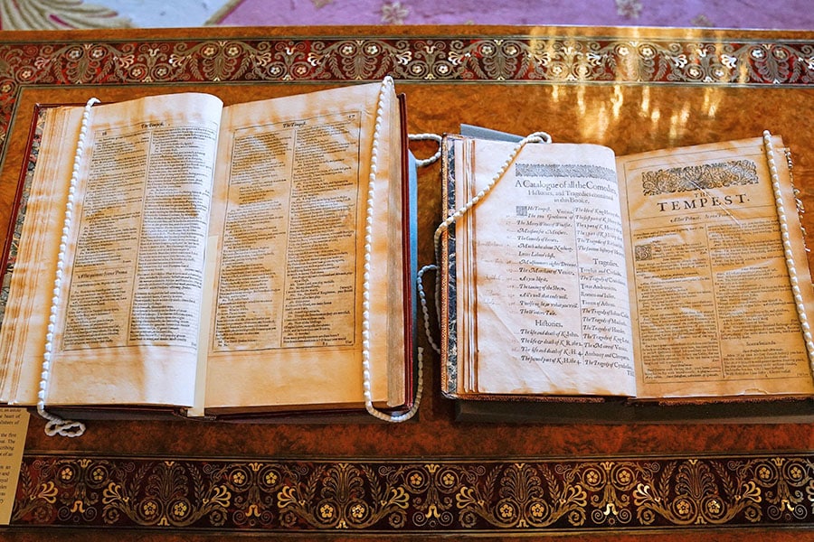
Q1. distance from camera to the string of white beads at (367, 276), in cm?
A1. Close to 99.5 centimeters.

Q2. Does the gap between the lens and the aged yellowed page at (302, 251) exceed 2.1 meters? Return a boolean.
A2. False

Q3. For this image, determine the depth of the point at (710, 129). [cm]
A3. Roughly 119.9 centimeters.

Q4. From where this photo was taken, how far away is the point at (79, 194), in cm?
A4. 108.8 centimeters from the camera.

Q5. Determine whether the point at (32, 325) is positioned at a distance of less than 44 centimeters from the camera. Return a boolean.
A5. False

